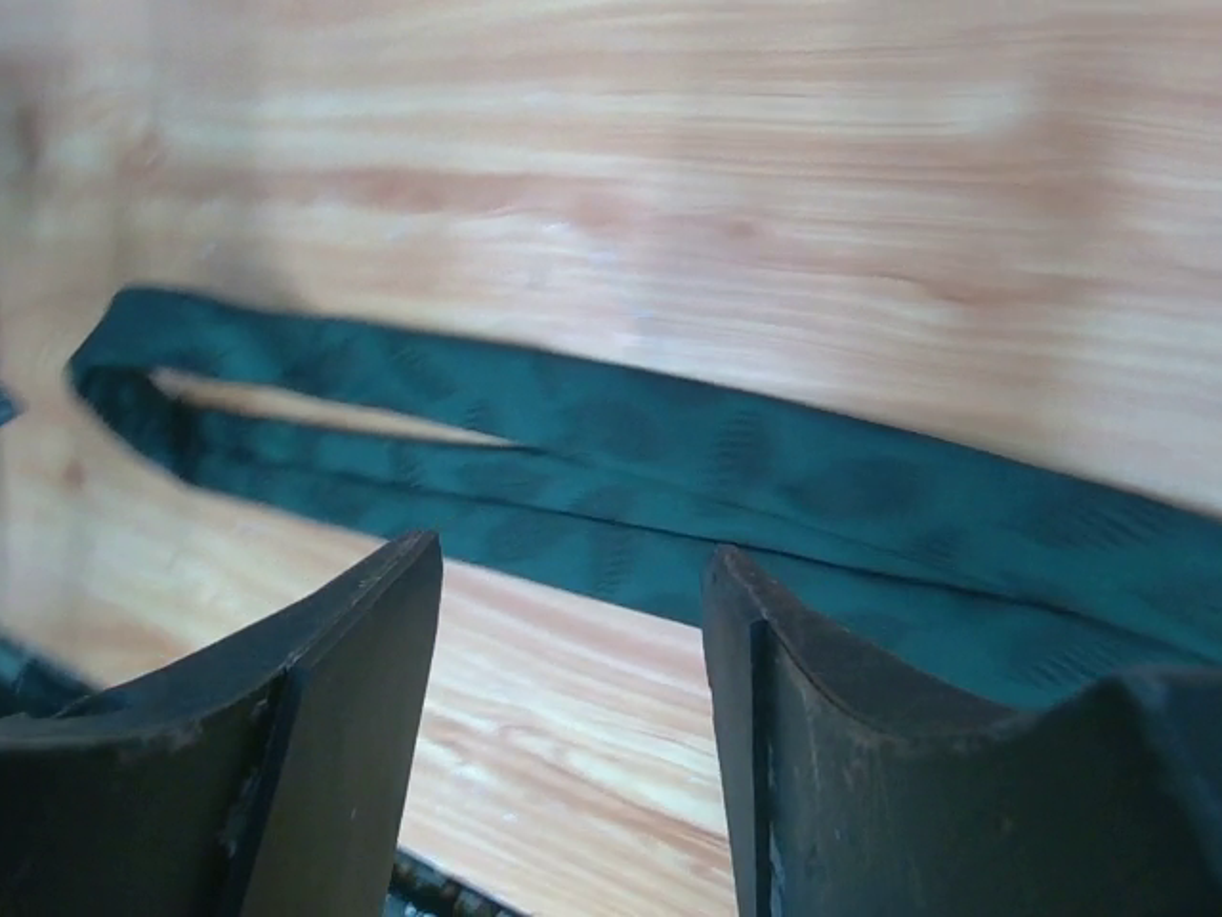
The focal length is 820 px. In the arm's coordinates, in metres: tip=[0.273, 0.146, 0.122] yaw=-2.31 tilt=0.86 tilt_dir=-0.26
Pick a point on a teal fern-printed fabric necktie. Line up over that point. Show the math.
Teal fern-printed fabric necktie: at (1020, 574)
Spot straight below the gripper: (743, 473)
Error right in the picture ≈ 0.073 m
Error up in the picture ≈ -0.020 m
Picture right, in the arm's axes = (cos(yaw), sin(yaw)) = (cos(-2.31), sin(-2.31)) = (-0.674, -0.739)
Picture up, in the arm's axes = (-sin(yaw), cos(yaw)) = (0.739, -0.674)
Move = error right · picture right + error up · picture up = 0.073 · (-0.674, -0.739) + (-0.020) · (0.739, -0.674) = (-0.064, -0.040) m
New position = tip + move = (0.273, 0.146) + (-0.064, -0.040) = (0.209, 0.106) m
Length of the move = √((-0.064)² + (-0.040)²) = 0.075 m
Lined up to begin with (within 0.02 m)? 0.075 ≥ 0.02, so no
